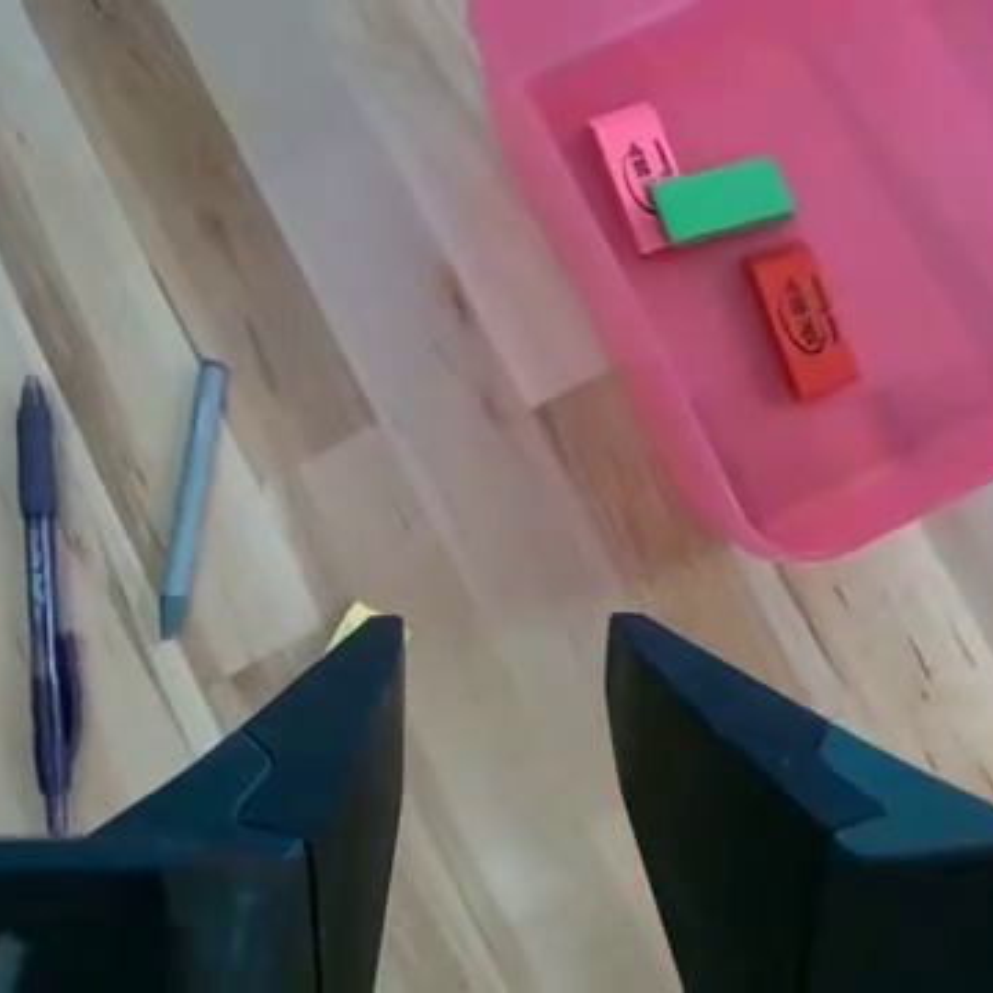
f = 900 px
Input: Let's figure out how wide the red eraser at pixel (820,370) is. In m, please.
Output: 0.021
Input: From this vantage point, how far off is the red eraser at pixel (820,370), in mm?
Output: 278
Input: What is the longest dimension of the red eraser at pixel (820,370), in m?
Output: 0.048
